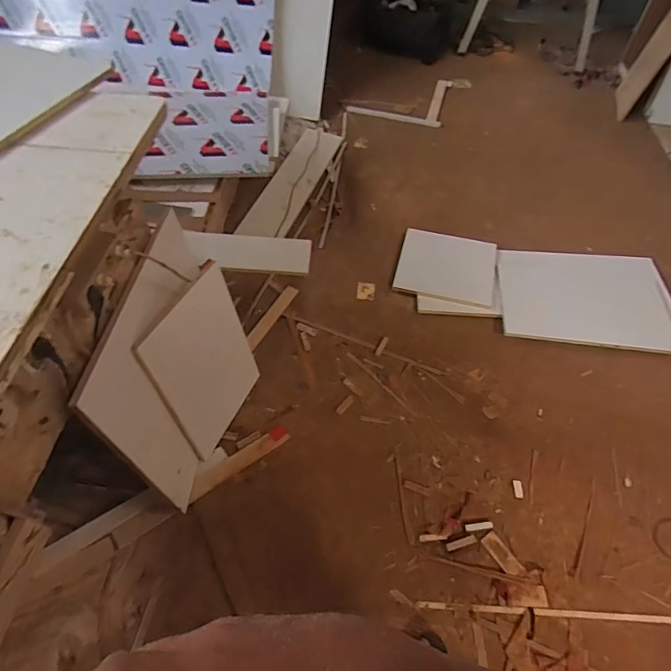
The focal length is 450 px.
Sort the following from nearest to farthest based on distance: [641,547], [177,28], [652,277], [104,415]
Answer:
[104,415], [641,547], [652,277], [177,28]

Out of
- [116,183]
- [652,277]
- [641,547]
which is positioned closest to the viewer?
[116,183]

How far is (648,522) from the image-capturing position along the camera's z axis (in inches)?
50.97

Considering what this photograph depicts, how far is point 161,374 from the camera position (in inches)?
45.79

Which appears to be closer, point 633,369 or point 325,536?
point 325,536

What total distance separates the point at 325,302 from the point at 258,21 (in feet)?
5.10

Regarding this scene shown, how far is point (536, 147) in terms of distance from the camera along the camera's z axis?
7.523 ft

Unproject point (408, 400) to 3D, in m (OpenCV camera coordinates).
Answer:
(0.247, 0.219, 1.524)

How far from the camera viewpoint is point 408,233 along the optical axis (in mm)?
1834

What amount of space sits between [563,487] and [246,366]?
105.3 centimetres

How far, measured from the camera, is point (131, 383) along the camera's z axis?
1.11 meters

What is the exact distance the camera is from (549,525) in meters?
1.31

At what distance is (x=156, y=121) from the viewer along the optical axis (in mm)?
1040

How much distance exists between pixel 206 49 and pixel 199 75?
0.13 meters

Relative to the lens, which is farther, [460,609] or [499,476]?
[499,476]

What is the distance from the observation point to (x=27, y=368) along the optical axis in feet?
2.57

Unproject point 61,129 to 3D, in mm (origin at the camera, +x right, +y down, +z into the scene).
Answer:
(-593, -446, 983)

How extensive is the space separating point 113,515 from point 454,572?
3.067ft

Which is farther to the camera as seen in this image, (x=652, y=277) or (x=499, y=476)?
(x=652, y=277)

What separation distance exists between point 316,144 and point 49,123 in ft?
4.91

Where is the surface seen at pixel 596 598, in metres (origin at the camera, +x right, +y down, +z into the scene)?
(0.706, 0.713, 1.210)

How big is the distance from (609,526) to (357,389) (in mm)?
845

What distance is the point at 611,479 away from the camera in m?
1.37
